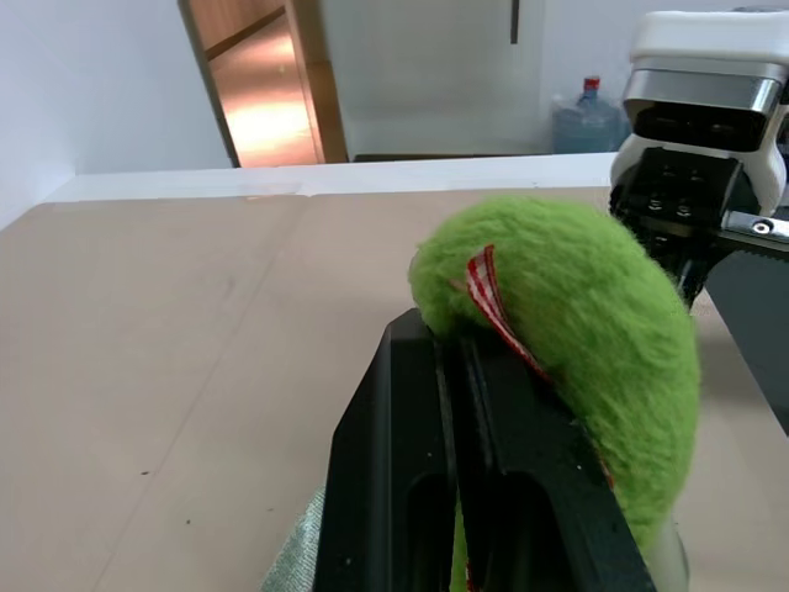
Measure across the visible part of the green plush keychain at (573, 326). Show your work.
True span ≈ 5.0 cm
Edges: (463, 211), (693, 450)
Span in pixels = √((693 − 463)² + (450 − 211)²) = 332 px
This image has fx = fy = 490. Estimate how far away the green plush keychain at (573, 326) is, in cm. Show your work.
Distance from the camera = focal length × true span ÷ span in pixels = 490 × 5.0 ÷ 332 = 7.4 cm
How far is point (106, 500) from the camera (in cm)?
29.4
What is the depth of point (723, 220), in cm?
17.6
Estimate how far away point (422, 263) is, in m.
0.082
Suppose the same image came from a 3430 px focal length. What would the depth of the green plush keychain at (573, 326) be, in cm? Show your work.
Distance from the camera = focal length × true span ÷ span in pixels = 3430 × 5.0 ÷ 332 = 51.7 cm
